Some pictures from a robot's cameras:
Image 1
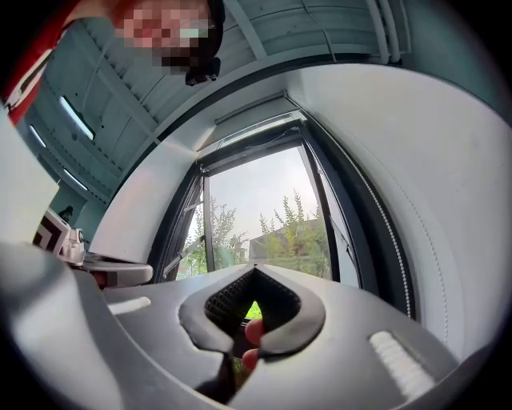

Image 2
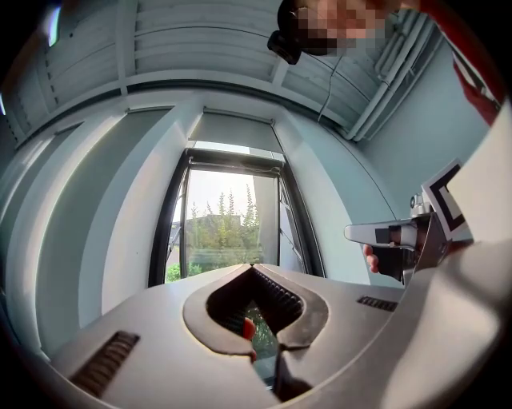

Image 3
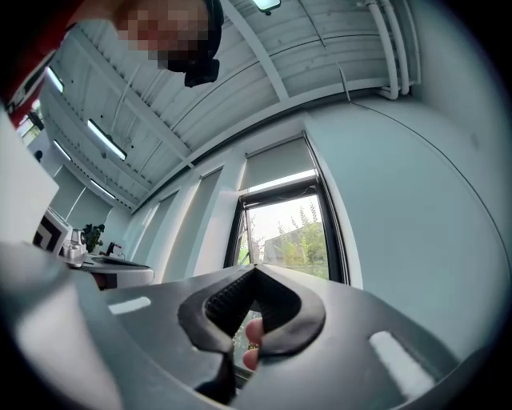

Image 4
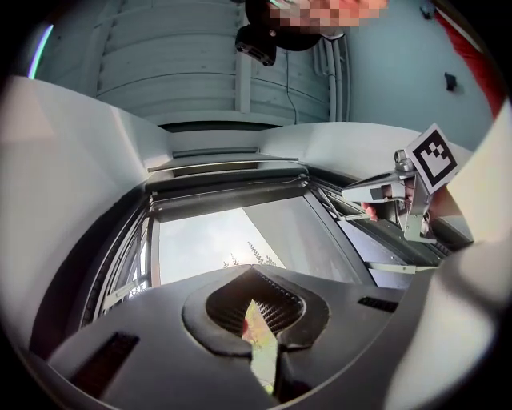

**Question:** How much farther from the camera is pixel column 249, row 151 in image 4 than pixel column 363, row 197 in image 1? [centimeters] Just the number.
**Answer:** 84.0

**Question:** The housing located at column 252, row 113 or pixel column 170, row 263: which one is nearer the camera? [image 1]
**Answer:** pixel column 170, row 263

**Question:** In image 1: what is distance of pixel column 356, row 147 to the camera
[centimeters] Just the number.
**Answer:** 22.3

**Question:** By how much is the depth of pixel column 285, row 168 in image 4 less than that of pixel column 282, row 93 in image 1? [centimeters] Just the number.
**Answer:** 31.0

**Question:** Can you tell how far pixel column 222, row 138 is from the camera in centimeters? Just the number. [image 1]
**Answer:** 71.6

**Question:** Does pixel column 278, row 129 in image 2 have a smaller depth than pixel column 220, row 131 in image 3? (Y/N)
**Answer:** Y

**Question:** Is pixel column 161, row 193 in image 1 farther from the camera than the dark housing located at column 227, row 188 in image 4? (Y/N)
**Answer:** Y

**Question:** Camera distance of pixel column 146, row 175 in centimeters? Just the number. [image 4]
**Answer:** 37.0

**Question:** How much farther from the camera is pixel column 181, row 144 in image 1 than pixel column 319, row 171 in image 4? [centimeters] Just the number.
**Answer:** 13.4

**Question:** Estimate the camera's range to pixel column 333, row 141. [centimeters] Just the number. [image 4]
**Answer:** 44.5

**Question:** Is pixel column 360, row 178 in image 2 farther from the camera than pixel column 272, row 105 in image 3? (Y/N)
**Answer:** N

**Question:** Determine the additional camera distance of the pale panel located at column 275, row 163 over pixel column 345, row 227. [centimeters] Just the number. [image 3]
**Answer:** 68.9

